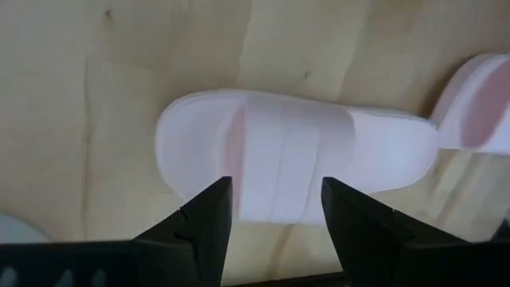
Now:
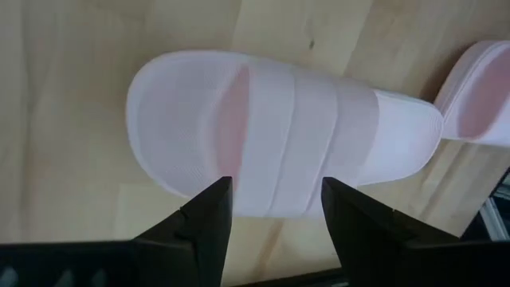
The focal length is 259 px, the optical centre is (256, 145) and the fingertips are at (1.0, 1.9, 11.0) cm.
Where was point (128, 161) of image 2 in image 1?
[158, 179]
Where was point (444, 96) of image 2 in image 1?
[439, 110]
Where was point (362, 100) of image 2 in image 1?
[338, 121]
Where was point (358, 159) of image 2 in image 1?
[347, 169]
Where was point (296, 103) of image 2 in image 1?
[284, 127]
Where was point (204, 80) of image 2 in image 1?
[212, 114]
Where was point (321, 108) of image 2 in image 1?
[304, 131]
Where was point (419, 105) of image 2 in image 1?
[405, 120]
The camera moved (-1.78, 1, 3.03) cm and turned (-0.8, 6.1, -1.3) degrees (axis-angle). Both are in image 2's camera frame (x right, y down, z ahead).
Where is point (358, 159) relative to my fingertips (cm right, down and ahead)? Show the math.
In image 1: (347, 169)
Lens distortion: small
Without the rotation = (347, 169) rotated by (0.8, -6.1, 1.3) degrees = (316, 166)
Parallax in x = 316 − 358 = -42 px
Pixels from centre = 316 − 256 = 60 px
Depth = (focal length × move right − pixels from centre × move ahead) ÷ parallax = (259 × (-1.78) − 60 × 3.03) ÷ (-42) = (-461.02 − 181.8) ÷ (-42) = -642.82 ÷ (-42) = 15.3 cm
Right of the camera = (x − centre x) × depth ÷ focal length = (358 − 256) × 15.3 ÷ 259 = 6.0 cm
Down from the camera = (y − centre y) × depth ÷ focal length = (159 − 145) × 15.3 ÷ 259 = 0.8 cm
Offset = (right, down, depth) − fingertips = (6.0, 0.8, 15.3) − (1.0, 1.9, 11.0) = (5.0, -1.1, 4.3) cm
Would closing now pinch that exact spot? no
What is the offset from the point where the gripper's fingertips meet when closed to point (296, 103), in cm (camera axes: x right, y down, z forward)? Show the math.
In image 1: (284, 127)
Lens distortion: small
Without the rotation = (284, 127) rotated by (0.8, -6.1, 1.3) degrees = (257, 124)
Parallax in x = 257 − 296 = -39 px
Pixels from centre = 257 − 256 = 1 px
Depth = (focal length × move right − pixels from centre × move ahead) ÷ parallax = (259 × (-1.78) − 1 × 3.03) ÷ (-39) = (-461.02 − 3.03) ÷ (-39) = -464.05 ÷ (-39) = 11.9 cm
Right of the camera = (x − centre x) × depth ÷ focal length = (296 − 256) × 11.9 ÷ 259 = 1.8 cm
Down from the camera = (y − centre y) × depth ÷ focal length = (103 − 145) × 11.9 ÷ 259 = -1.9 cm
Offset = (right, down, depth) − fingertips = (1.8, -1.9, 11.9) − (1.0, 1.9, 11.0) = (0.8, -3.8, 0.9) cm
Would closing now pinch that exact spot? no
